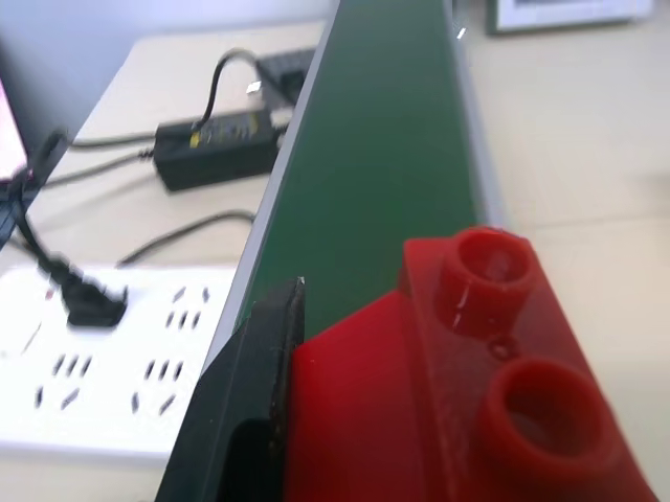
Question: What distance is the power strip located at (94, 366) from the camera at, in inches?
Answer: Looks like 7.3 in.

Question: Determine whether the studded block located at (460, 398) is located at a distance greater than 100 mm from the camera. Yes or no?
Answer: No

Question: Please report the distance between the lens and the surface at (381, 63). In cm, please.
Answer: Somewhere near 26.4 cm.

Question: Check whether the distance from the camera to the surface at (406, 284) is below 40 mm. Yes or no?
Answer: No

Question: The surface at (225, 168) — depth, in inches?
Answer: 12.0 in from the camera.

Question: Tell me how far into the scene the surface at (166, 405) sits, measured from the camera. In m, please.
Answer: The depth is 0.169 m.

